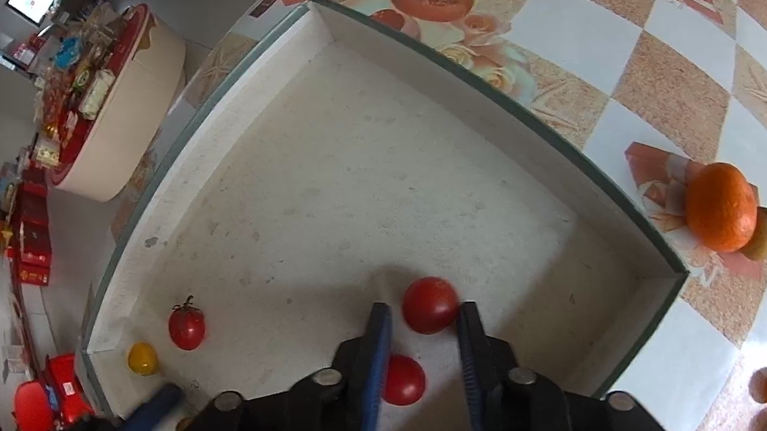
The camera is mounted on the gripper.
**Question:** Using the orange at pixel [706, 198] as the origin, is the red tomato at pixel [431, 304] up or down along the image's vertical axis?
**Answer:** down

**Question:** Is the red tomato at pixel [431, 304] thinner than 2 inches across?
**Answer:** Yes

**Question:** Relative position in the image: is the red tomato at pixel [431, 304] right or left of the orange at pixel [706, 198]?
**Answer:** left

